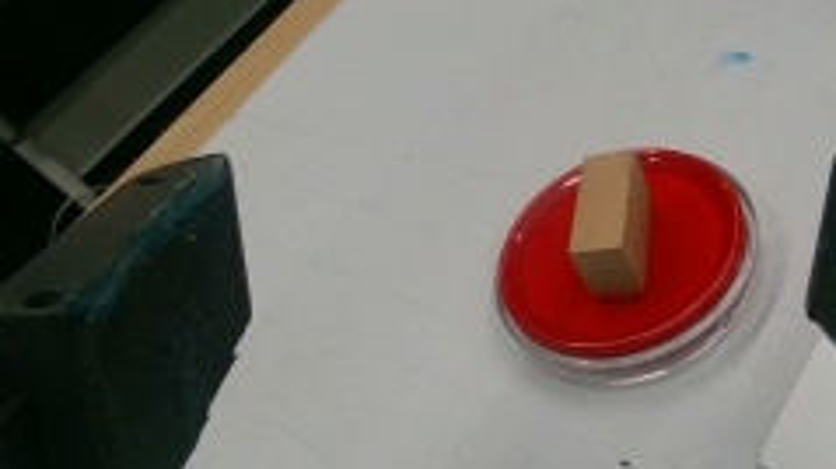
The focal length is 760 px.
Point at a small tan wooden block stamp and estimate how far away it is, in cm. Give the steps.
Location: (606, 229)
Opposite edges: (608, 155), (608, 295)
Size in pixels = 295 − 155 = 140 px
True size ≈ 3.9 cm
Depth = focal length × true size / size in pixels = 760 × 3.9 / 140 = 21.2 cm
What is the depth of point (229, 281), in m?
0.099
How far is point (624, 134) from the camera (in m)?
0.276
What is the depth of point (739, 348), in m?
0.204
